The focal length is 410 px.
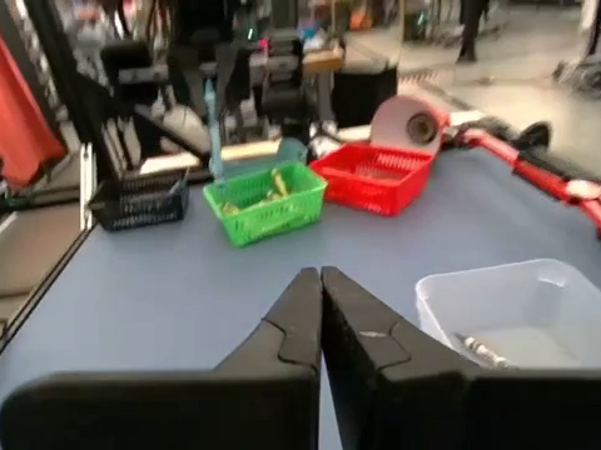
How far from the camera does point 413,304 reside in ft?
1.36

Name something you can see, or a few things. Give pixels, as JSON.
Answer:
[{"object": "green tray", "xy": [264, 203]}]

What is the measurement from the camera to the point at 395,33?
202.47 inches

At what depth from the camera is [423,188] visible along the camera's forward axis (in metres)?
0.62

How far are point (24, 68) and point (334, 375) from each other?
4.33 meters

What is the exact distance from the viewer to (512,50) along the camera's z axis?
4553 millimetres

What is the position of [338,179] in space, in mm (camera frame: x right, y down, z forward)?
(53, -65, 581)

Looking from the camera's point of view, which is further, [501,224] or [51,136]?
[51,136]

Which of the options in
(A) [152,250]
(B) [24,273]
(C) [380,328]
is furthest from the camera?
(B) [24,273]

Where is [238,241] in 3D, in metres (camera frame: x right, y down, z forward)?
(-0.082, 0.022, 0.534)

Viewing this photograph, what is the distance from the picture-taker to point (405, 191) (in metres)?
0.55

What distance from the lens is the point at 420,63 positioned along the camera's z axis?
472.1 cm

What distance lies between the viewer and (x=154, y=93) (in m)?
0.39

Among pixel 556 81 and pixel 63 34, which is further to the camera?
pixel 556 81

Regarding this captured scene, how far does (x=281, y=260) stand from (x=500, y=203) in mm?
305

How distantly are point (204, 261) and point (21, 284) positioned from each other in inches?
78.10

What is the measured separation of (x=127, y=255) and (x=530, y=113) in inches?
127.21

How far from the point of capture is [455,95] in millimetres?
3653
